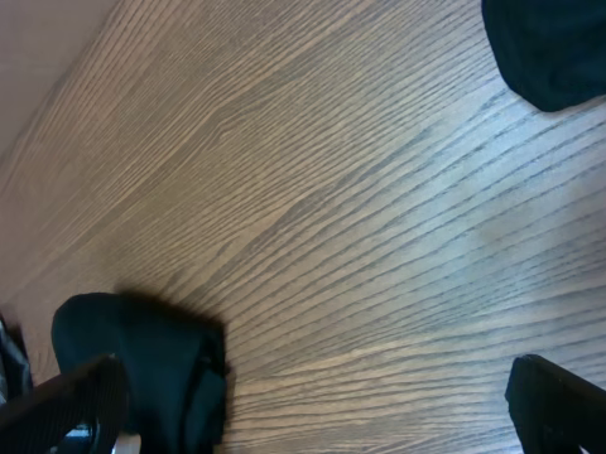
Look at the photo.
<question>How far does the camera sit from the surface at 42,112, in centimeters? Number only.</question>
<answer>48.9</answer>
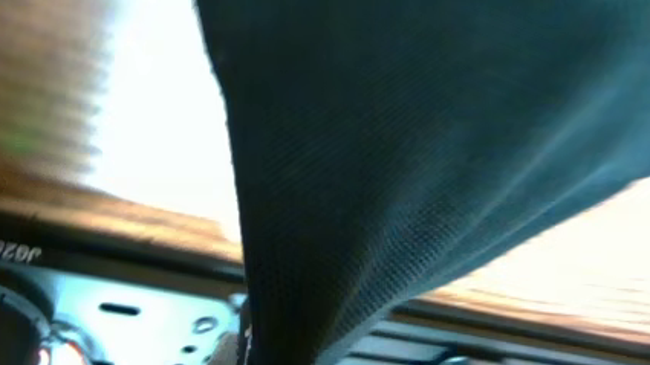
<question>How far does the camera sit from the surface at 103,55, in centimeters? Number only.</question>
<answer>14.7</answer>
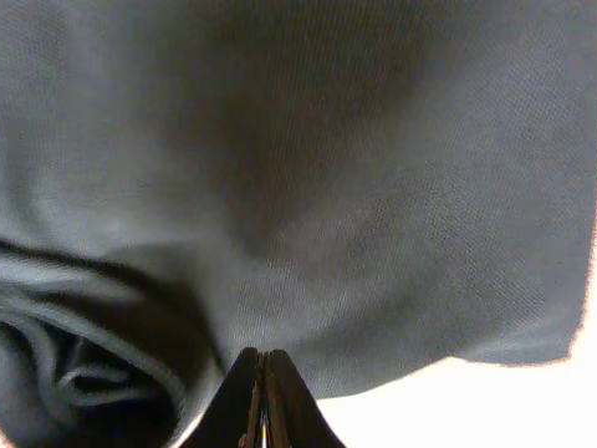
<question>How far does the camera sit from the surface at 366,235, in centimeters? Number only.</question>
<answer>11.9</answer>
